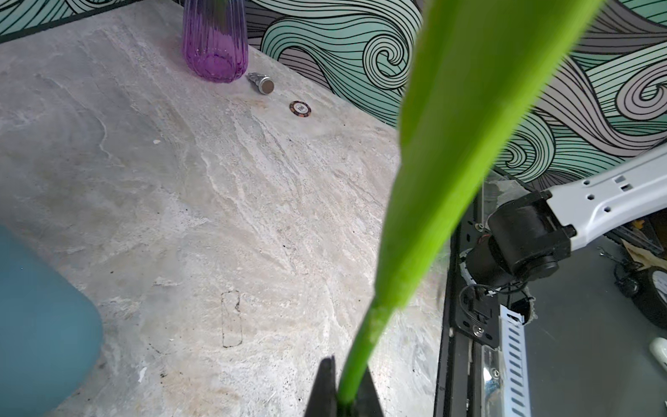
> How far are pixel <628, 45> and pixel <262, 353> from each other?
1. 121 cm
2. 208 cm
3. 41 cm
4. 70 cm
4
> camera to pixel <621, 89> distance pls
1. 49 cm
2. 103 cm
1
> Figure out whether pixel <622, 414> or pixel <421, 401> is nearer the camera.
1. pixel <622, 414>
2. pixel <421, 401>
2
